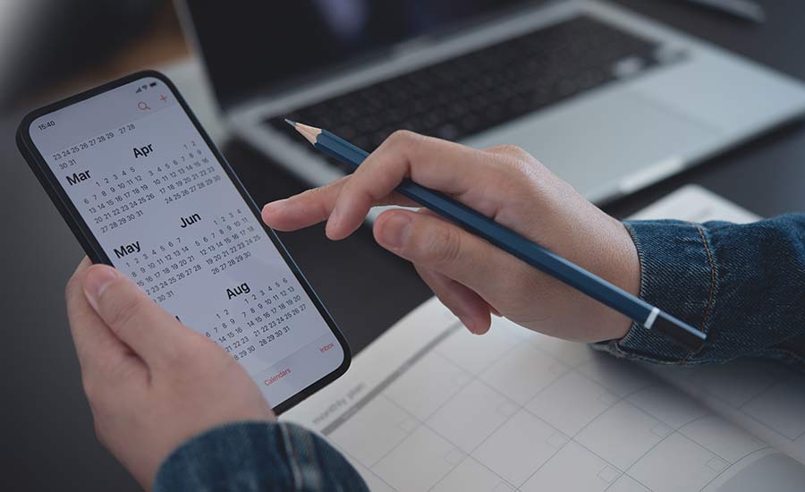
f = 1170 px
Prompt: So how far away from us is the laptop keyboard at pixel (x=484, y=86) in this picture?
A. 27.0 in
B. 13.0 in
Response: A. 27.0 in

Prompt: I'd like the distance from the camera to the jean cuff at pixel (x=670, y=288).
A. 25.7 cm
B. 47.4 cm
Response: B. 47.4 cm

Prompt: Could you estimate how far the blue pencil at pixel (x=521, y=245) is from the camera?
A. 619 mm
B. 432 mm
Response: B. 432 mm

